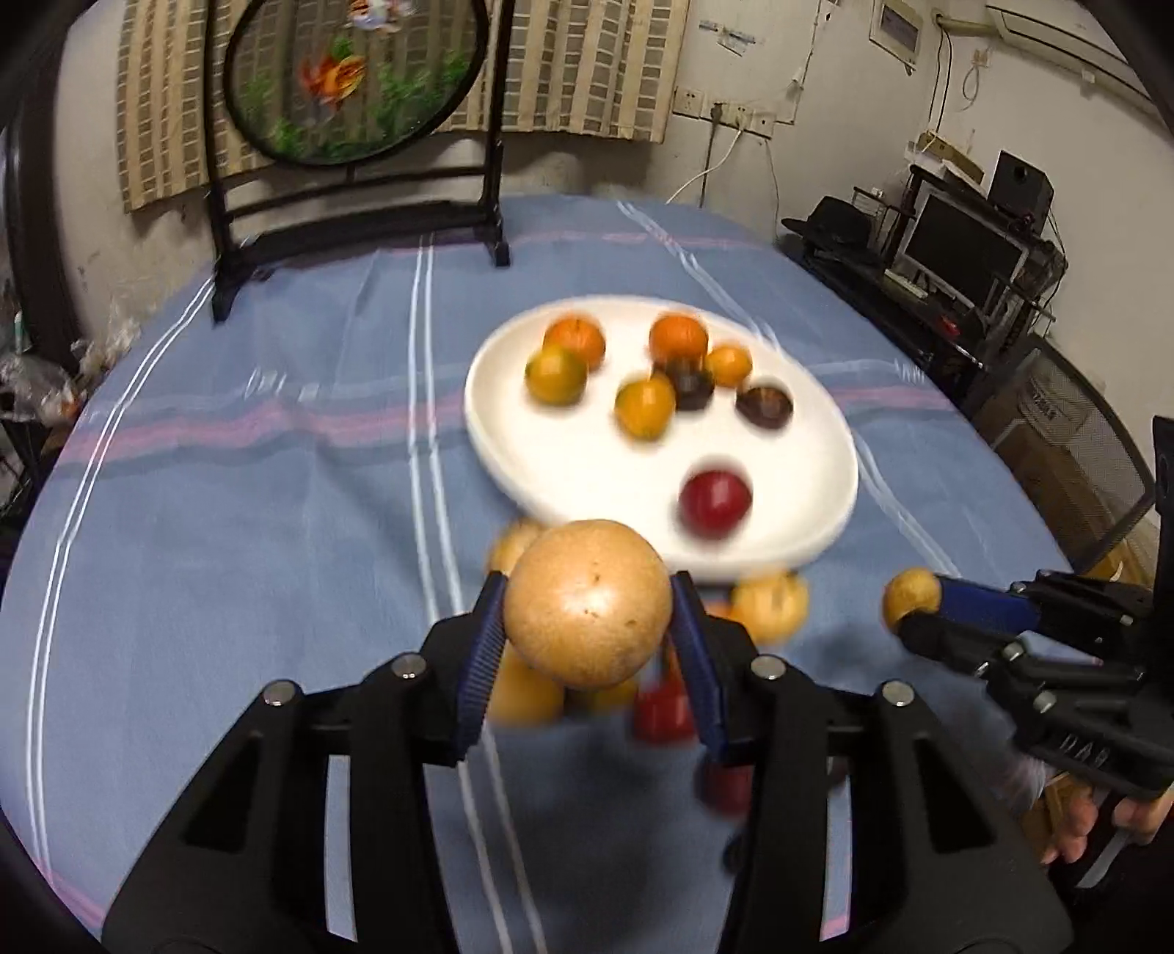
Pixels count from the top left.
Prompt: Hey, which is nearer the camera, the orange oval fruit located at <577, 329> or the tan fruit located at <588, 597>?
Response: That's the tan fruit.

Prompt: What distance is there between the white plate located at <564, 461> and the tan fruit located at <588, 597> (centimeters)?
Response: About 16.6 centimeters apart.

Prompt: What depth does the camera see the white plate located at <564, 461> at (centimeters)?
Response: I'd say 26.1 centimeters.

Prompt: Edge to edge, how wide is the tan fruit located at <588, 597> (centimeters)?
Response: Around 4.1 centimeters across.

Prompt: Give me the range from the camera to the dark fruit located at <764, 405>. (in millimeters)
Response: Maybe 297 millimeters.

